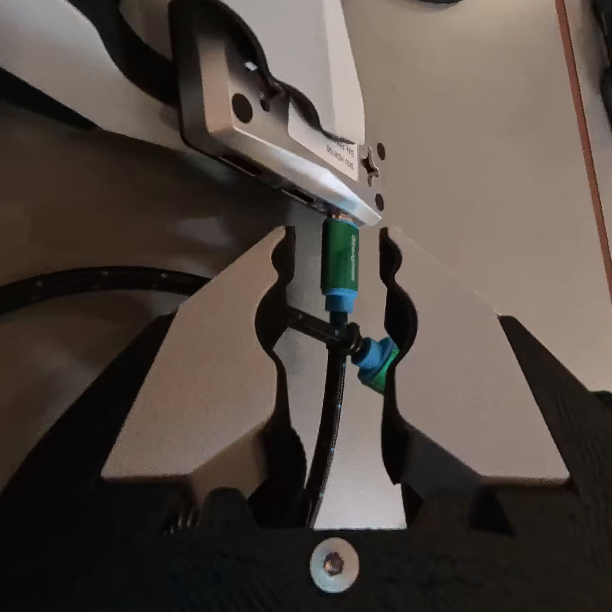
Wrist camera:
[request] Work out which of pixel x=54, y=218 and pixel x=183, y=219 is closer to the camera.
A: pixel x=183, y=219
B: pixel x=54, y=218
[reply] B
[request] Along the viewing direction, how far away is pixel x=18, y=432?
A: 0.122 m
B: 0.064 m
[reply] A
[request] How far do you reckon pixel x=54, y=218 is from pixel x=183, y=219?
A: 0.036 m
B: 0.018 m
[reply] A
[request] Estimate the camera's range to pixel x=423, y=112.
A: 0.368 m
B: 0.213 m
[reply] B
